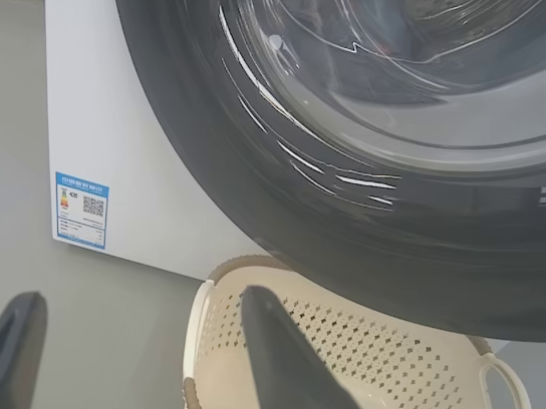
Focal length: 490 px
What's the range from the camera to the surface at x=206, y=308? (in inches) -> around 18.1 in
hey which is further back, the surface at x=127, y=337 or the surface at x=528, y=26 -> the surface at x=127, y=337
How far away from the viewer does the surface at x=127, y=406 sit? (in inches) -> around 18.9 in
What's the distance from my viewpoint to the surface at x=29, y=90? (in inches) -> around 33.4 in
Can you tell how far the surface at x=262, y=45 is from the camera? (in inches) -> around 16.5 in
